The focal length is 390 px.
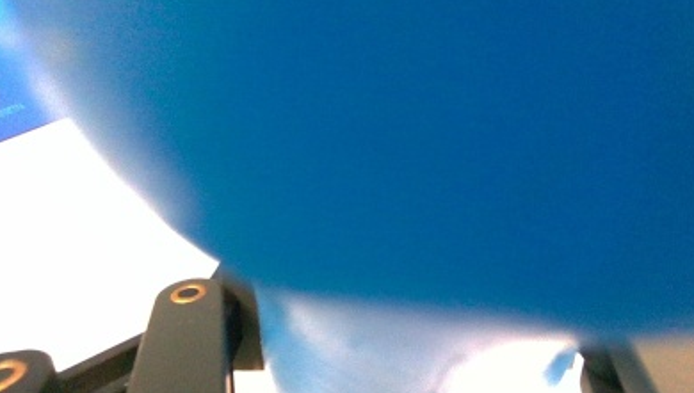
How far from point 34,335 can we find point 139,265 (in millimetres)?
47

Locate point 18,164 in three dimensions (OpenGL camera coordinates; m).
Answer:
(-0.211, 0.020, -0.251)

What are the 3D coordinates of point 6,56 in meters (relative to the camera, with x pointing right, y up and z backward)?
(-0.220, 0.091, -0.255)

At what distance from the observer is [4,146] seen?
10.50 inches

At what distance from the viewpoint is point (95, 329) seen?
6.44 inches

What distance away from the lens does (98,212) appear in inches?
8.52

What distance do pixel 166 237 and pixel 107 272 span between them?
30 millimetres

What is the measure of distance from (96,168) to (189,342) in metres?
0.231

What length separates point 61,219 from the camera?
213 millimetres

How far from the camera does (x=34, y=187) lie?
0.233m

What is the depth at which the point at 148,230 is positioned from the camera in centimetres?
20.5

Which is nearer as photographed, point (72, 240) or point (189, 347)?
point (189, 347)

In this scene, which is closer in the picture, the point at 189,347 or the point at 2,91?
the point at 189,347

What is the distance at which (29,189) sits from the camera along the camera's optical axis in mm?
232

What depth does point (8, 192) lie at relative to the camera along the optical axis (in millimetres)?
230

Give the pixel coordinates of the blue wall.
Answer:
[477, 150]
